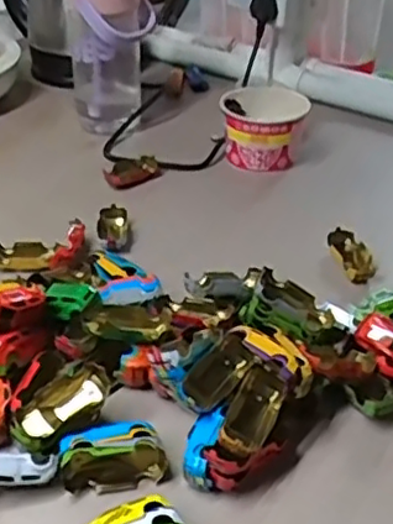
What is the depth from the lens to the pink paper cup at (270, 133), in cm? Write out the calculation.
Opposite edges: (219, 108), (311, 108)
Physical span parallel to the image plane ≈ 10.3 cm
Span in pixels = 311 − 219 = 92 px
Focal length ≈ 720 px
Depth = focal length × physical span ÷ span in pixels = 720 × 10.3 ÷ 92 = 80.6 cm
